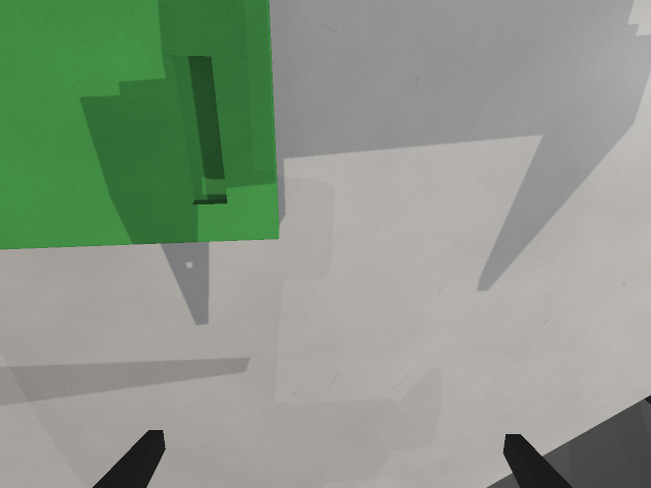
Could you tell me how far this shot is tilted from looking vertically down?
28°

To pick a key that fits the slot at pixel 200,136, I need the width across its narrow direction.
0.4 inches

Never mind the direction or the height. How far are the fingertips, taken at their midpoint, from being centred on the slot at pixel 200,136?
3.4 inches

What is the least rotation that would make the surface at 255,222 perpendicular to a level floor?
90°

